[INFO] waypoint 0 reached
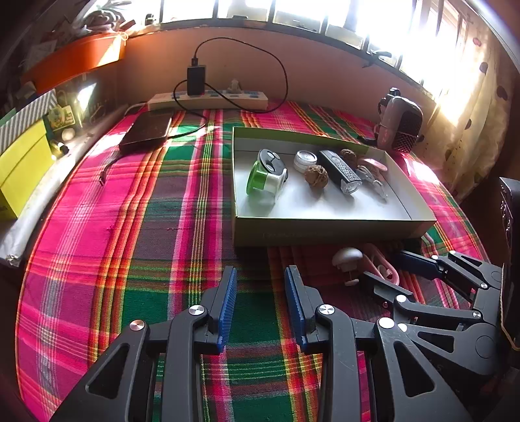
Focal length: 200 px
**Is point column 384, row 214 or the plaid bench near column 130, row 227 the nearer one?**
The plaid bench near column 130, row 227, I think.

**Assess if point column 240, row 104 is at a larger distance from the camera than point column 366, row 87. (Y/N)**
N.

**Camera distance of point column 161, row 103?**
Point column 161, row 103 sits about 12.5 inches away.

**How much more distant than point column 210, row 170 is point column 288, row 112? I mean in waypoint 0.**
It's 7.2 inches farther away.

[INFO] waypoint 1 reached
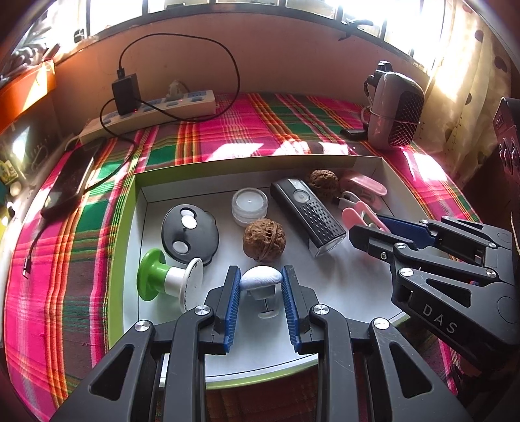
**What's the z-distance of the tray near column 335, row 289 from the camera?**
Maybe 5.0 inches.

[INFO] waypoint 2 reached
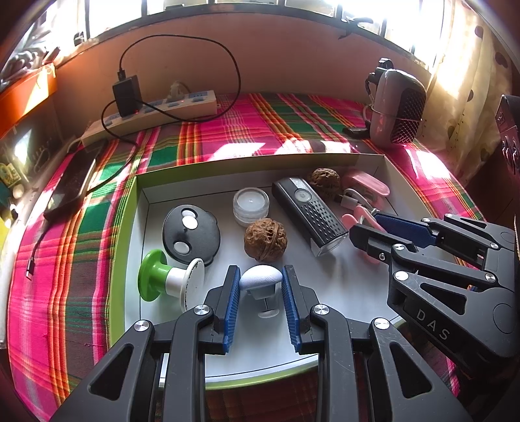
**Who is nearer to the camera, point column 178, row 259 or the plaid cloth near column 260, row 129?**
Point column 178, row 259, I think.

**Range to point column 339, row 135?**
10.6 inches or so.

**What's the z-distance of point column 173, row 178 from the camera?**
I'd estimate 5.8 inches.

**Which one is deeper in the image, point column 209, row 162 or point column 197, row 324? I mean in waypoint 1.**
It would be point column 209, row 162.

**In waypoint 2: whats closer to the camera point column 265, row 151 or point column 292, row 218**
Point column 292, row 218 is nearer.

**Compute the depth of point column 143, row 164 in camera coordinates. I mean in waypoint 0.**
Maybe 8.3 inches.

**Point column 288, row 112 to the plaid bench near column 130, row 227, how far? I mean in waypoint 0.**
It comes to 15.5 inches.

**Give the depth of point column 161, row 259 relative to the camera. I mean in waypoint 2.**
It's roughly 4.3 inches from the lens.

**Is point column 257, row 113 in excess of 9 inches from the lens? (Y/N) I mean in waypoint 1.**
Y.

